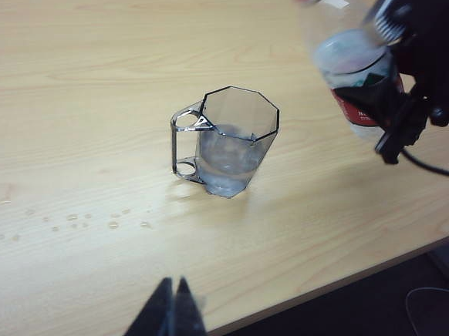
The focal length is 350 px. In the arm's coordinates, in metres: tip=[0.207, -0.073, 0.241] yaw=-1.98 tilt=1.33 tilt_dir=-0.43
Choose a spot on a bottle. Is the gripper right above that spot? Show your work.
Bottle: pixel (333, 11)
Going straight down, the gripper lands: below the image
Error right in the image ≈ 0.117 m
Error up in the image ≈ 0.269 m
Image right, in the arm's axes = (cos(yaw), sin(yaw)) = (cos(-1.98), sin(-1.98)) = (-0.398, -0.917)
Image up, in the arm's axes = (-sin(yaw), cos(yaw)) = (0.917, -0.398)
Move = error right × image right + error up × image up = 0.117 × (-0.398, -0.917) + 0.269 × (0.917, -0.398) = (0.200, -0.214) m
New position = tip + move = (0.207, -0.073) + (0.200, -0.214) = (0.407, -0.287) m
Length of the move = √(0.200² + (-0.214)²) = 0.293 m
Lined up (within 0.02 m)? 0.293 ≥ 0.02, so no
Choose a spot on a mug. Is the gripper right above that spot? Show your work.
Mug: pixel (237, 123)
Going straight down, the gripper lands: below the image
Error right in the image ≈ 0.053 m
Error up in the image ≈ 0.267 m
Image right, in the arm's axes = (cos(yaw), sin(yaw)) = (cos(-1.98), sin(-1.98)) = (-0.398, -0.917)
Image up, in the arm's axes = (-sin(yaw), cos(yaw)) = (0.917, -0.398)
Move = error right × image right + error up × image up = 0.053 × (-0.398, -0.917) + 0.267 × (0.917, -0.398) = (0.224, -0.155) m
New position = tip + move = (0.207, -0.073) + (0.224, -0.155) = (0.431, -0.228) m
Length of the move = √(0.224² + (-0.155)²) = 0.272 m
Lined up (within 0.02 m)? 0.272 ≥ 0.02, so no
